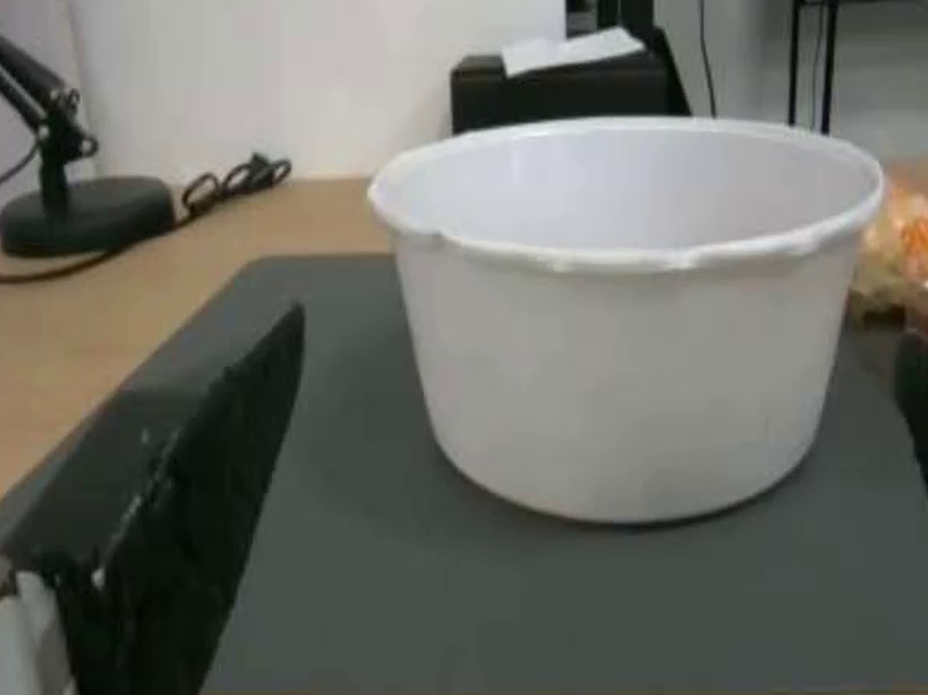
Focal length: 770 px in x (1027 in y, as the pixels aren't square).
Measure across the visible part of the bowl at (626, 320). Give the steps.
Actual size ≈ 17.6 cm
Opposite edges: (407, 320), (843, 320)
Size in pixels = 843 - 407 = 436 px
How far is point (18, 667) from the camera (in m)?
0.07
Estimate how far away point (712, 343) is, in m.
0.27
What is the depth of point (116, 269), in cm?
60.9
